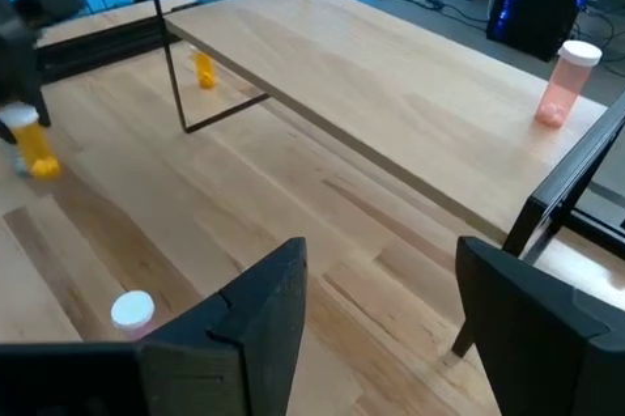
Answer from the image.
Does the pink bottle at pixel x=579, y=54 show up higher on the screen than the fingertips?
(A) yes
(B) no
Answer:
A
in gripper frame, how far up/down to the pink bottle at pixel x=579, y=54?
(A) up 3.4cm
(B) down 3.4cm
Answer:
A
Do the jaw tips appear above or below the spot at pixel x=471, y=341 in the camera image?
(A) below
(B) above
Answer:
B
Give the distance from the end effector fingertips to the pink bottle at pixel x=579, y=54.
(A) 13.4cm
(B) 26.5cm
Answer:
B
